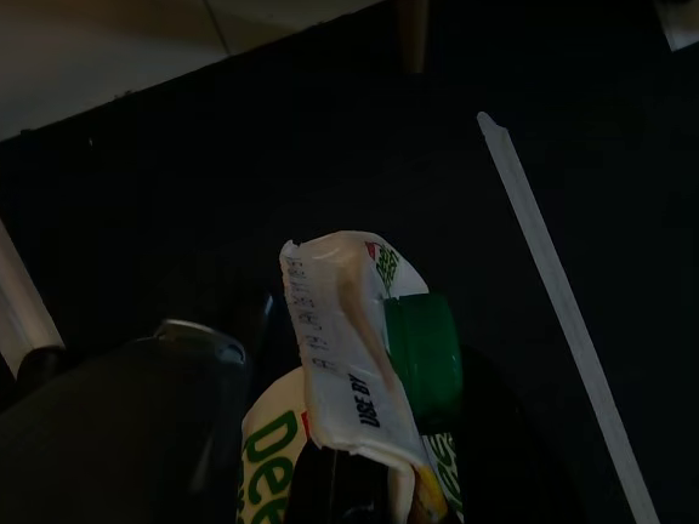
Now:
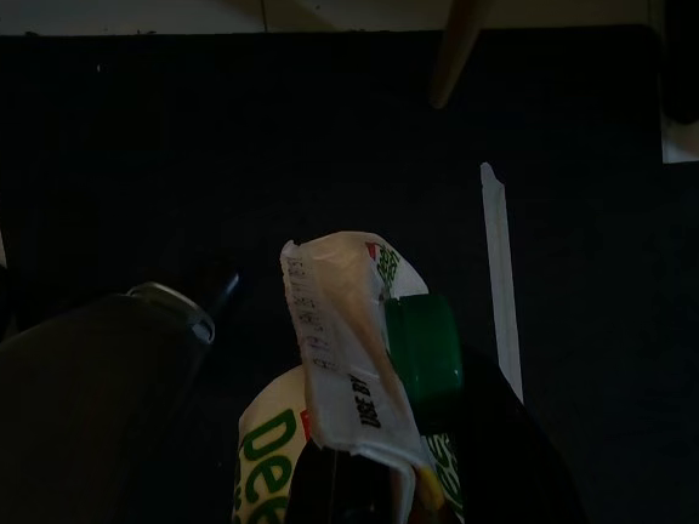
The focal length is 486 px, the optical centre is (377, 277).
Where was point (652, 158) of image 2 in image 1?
[658, 51]
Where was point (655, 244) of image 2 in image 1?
[688, 140]
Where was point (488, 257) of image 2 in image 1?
[512, 206]
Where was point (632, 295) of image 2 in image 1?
[678, 200]
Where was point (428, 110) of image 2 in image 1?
[408, 79]
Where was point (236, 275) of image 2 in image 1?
[269, 296]
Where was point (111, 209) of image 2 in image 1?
[138, 267]
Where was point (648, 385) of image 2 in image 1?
out of view
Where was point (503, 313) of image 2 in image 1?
[543, 258]
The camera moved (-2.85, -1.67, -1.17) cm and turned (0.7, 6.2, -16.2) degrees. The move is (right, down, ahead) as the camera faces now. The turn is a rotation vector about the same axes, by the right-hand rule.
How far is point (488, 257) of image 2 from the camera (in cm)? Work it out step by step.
Same point in image 1: (512, 206)
Lens distortion: small
With the camera's turn undone = (512, 206) rotated by (-0.7, -6.2, 16.2) degrees = (470, 246)
Shift in x = 470 - 488 = -18 px
Pixels from centre = 470 - 377 = 93 px
Depth = (focal length * move right - pixels from centre * move ahead) / shift = (486 * (-2.85) - 93 * (-1.17)) / (-18) = (-1385.1 - (-108.81)) / (-18) = -1276.29 / (-18) = 70.9 cm
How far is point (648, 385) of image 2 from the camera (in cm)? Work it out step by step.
Same point in image 1: out of view, so can't triangulate
Depth: about 76.3 cm
